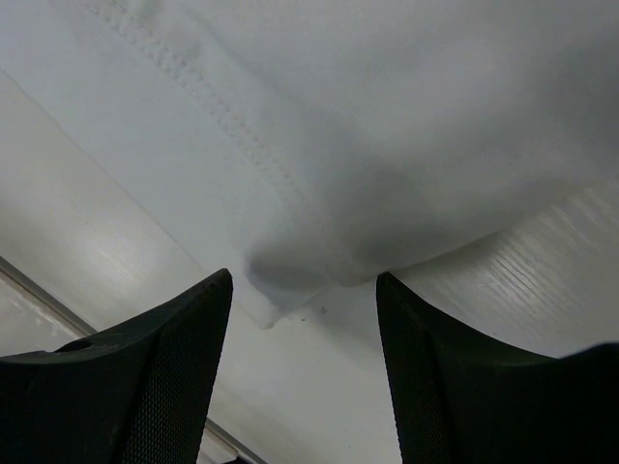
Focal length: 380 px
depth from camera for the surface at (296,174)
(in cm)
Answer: roughly 13.6 cm
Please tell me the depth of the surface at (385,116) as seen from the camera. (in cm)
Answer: roughly 11.2 cm
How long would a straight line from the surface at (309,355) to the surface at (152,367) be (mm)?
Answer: roughly 130 mm
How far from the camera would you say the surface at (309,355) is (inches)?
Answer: roughly 7.8 in
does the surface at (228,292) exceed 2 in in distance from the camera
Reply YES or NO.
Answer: YES
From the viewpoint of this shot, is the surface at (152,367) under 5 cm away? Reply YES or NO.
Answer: NO
